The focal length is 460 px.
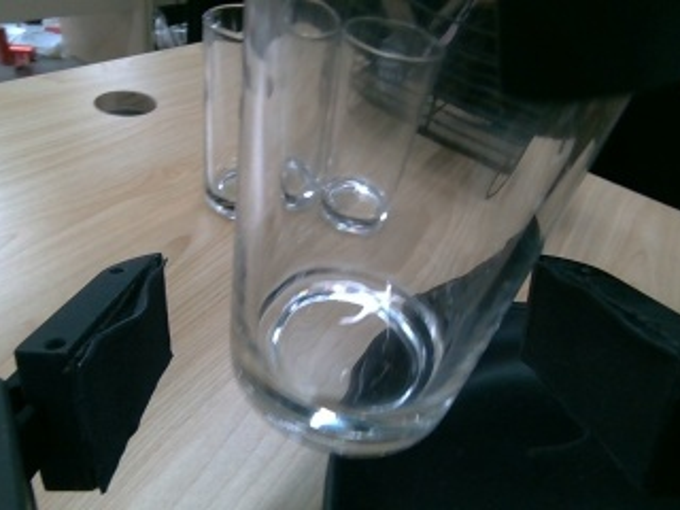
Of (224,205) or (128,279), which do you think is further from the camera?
(224,205)

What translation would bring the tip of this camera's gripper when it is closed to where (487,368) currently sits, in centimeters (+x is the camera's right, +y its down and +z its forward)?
(6.3, 4.3, 9.4)

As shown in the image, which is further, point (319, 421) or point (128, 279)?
point (319, 421)

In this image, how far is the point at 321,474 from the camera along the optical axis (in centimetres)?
17.6

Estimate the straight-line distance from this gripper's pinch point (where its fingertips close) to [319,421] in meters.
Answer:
0.037

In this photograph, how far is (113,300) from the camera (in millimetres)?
74

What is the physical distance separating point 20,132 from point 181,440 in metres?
0.263

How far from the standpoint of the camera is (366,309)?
0.286 ft

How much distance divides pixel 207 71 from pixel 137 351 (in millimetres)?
195

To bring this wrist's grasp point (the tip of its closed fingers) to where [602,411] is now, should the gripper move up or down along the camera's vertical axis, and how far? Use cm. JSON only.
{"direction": "down", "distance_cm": 2.0}

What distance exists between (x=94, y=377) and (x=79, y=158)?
285 millimetres

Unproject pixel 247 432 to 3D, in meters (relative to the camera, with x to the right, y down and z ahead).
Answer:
(-0.037, 0.071, 0.182)

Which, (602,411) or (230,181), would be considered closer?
(602,411)

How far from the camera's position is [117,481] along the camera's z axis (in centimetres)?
15.7

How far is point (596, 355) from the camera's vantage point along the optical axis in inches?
3.26

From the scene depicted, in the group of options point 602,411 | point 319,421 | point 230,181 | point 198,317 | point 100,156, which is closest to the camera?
point 602,411

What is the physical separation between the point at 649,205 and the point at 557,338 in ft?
1.326

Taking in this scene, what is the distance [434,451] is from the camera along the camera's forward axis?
0.177m

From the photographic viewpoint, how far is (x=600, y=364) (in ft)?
0.269

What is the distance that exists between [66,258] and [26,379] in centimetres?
19.6

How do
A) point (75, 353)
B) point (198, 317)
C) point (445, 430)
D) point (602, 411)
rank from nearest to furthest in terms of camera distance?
point (75, 353), point (602, 411), point (445, 430), point (198, 317)

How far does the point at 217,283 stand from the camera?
0.783 feet

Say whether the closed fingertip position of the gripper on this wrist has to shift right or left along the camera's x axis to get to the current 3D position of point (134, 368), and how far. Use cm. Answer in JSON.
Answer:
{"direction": "left", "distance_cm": 3.7}

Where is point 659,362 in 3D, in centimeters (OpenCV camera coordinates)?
(4.6, 1.6, 7.1)

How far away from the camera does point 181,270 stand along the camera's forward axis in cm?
24.0

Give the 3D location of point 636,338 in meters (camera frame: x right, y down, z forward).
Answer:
(0.046, 0.013, 0.075)

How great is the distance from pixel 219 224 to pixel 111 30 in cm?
191.5
